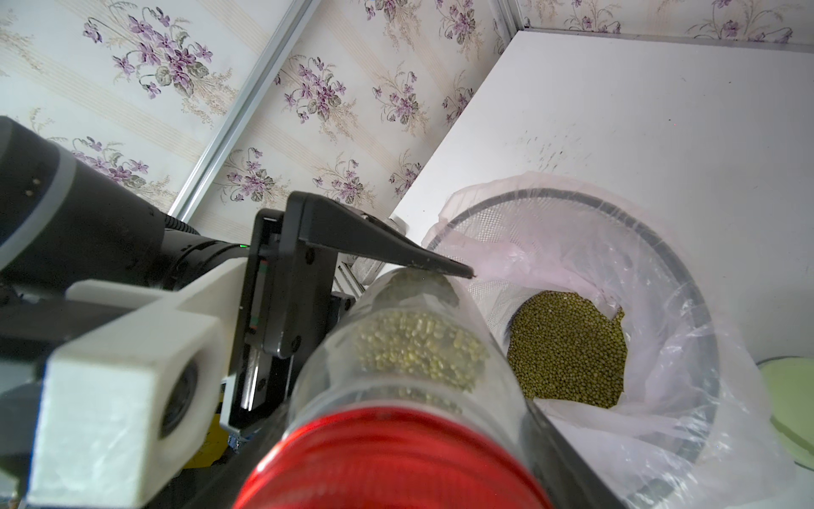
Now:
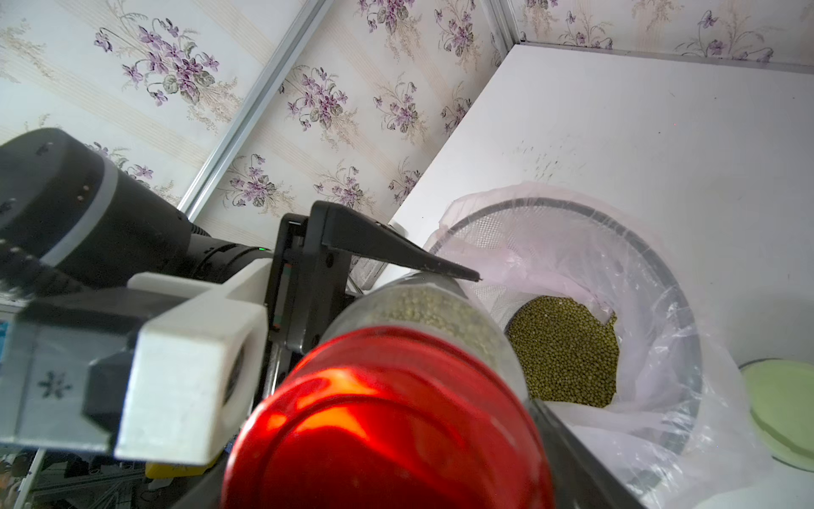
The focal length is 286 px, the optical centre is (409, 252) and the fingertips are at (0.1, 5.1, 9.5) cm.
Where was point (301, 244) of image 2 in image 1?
[277, 241]
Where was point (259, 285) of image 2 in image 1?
[231, 286]
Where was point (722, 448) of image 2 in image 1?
[741, 457]
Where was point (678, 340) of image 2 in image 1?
[693, 340]
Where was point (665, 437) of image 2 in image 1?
[679, 444]
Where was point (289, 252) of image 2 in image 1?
[265, 249]
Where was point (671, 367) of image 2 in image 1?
[685, 369]
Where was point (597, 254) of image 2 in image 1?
[604, 248]
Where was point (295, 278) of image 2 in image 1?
[271, 277]
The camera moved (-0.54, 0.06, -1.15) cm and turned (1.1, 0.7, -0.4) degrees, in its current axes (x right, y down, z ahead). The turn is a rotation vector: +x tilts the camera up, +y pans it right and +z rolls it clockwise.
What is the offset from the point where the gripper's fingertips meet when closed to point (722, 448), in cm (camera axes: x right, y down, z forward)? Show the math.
Match in image 1: (741, 457)
Lens distortion: small
Without the rotation = (741, 457) rotated by (-1.1, -0.7, 0.4) degrees = (736, 465)
Disparity in y = 465 − 448 = 17 px
Pixels from centre = 465 − 252 = 213 px
Depth = (focal length × move down − pixels from centre × move ahead) / disparity = (286 × 0.06 − 213 × (-1.15)) / 17 = (17.16 − (-244.95)) / 17 = 262.11 / 17 = 15.4 cm
Right of the camera ≈ 16.9 cm
Down from the camera ≈ 9.9 cm
From the fingertips = (right, down, depth) − fingertips = (16.9, 9.9, 15.4) − (0.1, 5.1, 9.5) = (16.8, 4.8, 5.9) cm
Would closing now pinch that exact spot? no
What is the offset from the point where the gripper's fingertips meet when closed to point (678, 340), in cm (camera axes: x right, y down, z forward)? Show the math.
Match in image 1: (693, 340)
Lens distortion: small
Without the rotation = (693, 340) rotated by (-1.1, -0.7, 0.4) degrees = (687, 347)
Disparity in x = 687 − 678 = 9 px, too small to triangulate
Estimated depth ≈ 17.7 cm
Right of the camera ≈ 16.7 cm
Down from the camera ≈ 5.1 cm
From the fingertips = (right, down, depth) − fingertips = (16.7, 5.1, 17.7) − (0.1, 5.1, 9.5) = (16.6, 0.0, 8.2) cm
Would closing now pinch that exact spot? no
